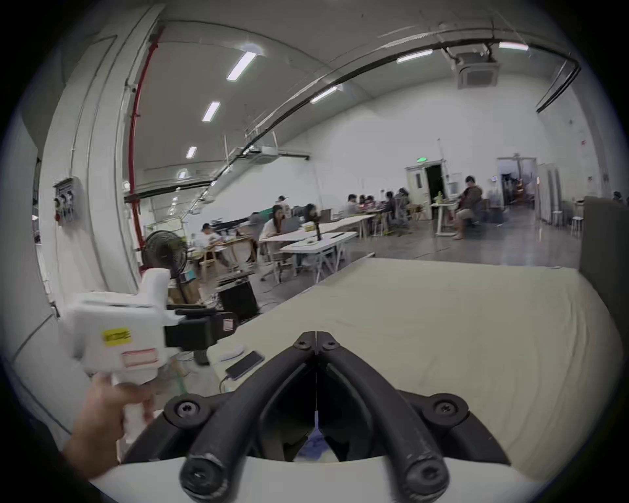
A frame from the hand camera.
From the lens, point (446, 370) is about 0.39 m away.
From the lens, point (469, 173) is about 4.40 m away.
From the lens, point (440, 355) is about 0.45 m away.
